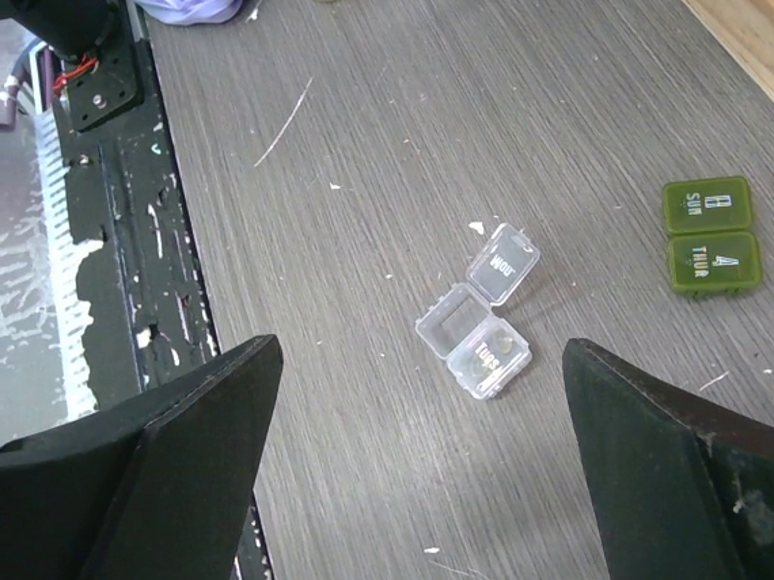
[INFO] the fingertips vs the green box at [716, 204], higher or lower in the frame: lower
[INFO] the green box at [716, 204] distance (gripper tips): 0.195 metres
